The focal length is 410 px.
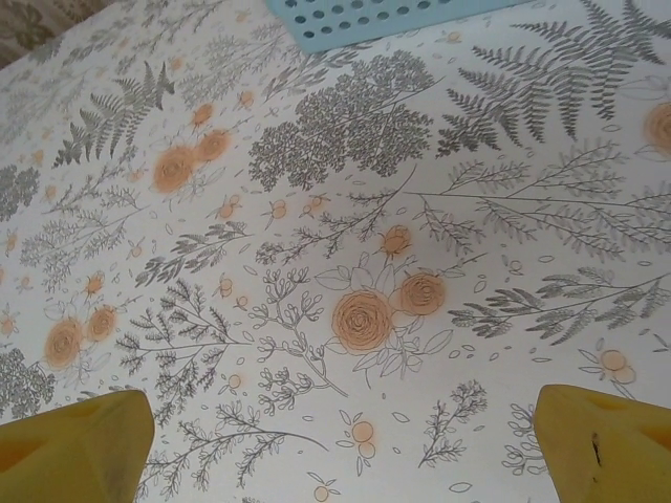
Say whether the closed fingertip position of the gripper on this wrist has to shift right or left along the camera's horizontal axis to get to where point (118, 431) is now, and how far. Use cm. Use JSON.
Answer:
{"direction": "left", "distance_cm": 4.5}

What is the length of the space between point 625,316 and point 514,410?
0.247ft

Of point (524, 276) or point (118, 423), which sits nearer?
point (118, 423)

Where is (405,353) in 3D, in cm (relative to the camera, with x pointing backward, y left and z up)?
(-24.3, -4.0, -6.1)

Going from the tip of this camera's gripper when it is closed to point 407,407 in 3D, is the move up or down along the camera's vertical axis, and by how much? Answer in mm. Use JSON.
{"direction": "down", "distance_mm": 54}

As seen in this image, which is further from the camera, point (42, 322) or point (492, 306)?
point (42, 322)

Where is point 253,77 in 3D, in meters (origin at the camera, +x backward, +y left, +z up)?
(-0.358, 0.075, 0.153)

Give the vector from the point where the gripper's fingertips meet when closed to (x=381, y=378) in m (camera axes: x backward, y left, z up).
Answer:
(-0.150, -0.024, -0.040)

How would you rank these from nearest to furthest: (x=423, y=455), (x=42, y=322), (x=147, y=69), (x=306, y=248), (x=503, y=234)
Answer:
(x=423, y=455) → (x=503, y=234) → (x=306, y=248) → (x=42, y=322) → (x=147, y=69)

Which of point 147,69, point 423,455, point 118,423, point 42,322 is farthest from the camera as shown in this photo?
point 147,69

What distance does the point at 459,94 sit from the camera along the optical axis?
28.3 cm

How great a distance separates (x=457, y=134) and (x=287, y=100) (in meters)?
0.14

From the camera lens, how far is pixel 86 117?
42.5 centimetres

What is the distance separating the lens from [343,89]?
32.0cm

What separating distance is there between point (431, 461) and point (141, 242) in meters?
0.28

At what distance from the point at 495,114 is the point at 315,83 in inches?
5.71

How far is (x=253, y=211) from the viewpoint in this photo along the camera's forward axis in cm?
31.3

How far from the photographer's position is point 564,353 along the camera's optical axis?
0.21 m

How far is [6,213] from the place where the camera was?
42.2cm

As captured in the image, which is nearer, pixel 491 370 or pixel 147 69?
pixel 491 370

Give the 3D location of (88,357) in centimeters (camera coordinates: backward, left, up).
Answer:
(-32.5, 20.0, -8.6)

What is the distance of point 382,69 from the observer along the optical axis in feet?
1.03

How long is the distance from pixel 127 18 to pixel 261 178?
0.30 m

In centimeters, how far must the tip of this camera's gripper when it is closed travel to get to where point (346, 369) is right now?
16.3

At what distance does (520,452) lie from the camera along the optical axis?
0.21 meters

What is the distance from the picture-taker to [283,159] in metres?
0.32

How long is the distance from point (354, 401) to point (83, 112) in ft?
1.35
